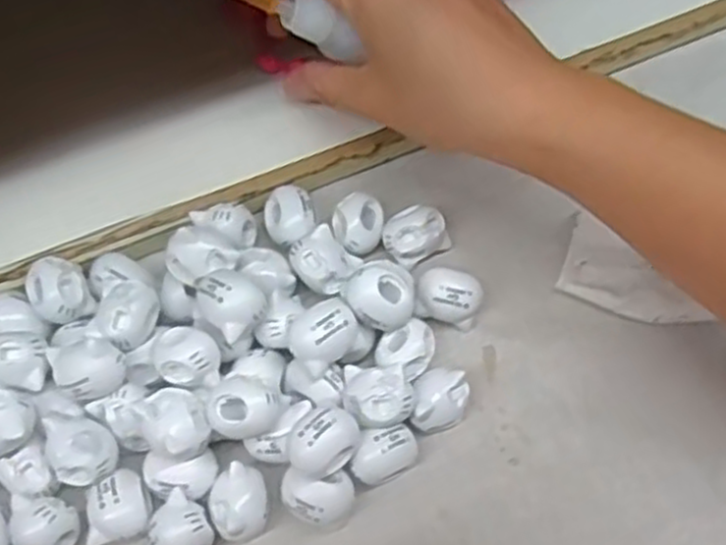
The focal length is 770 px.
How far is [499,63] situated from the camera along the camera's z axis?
0.263 m

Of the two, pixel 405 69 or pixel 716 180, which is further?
pixel 405 69

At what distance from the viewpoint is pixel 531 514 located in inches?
10.93

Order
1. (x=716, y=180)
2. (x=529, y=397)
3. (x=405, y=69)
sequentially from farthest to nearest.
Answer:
1. (x=529, y=397)
2. (x=405, y=69)
3. (x=716, y=180)

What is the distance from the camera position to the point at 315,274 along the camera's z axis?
299 mm

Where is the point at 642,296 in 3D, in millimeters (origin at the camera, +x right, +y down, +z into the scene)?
(111, 9, 305)

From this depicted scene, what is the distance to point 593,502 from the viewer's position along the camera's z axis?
278 millimetres

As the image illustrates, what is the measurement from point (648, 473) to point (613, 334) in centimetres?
5.5

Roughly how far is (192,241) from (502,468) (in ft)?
0.465

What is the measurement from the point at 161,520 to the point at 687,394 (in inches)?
7.82

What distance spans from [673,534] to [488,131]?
159mm

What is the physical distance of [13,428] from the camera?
26.0 centimetres

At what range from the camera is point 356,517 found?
278mm

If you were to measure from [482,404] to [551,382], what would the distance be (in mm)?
28

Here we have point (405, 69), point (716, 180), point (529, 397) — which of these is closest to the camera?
point (716, 180)

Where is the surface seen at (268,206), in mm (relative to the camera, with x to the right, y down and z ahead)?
(-38, -26, 316)

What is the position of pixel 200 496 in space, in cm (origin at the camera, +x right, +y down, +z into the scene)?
(-5.6, 7.8, 26.9)

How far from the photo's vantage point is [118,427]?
276 millimetres

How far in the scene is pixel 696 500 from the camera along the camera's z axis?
27.5 cm

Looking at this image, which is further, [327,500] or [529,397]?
[529,397]

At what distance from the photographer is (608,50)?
1.132ft

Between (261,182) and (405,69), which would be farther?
(261,182)

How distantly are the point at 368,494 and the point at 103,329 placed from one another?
11.3 centimetres
